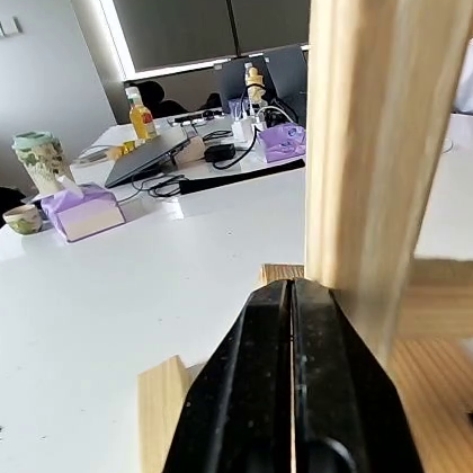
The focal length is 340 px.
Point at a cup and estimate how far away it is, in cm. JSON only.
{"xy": [24, 219], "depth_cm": 61.3}
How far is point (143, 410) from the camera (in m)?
0.239
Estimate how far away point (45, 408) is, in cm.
27.9
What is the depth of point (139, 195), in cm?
75.2
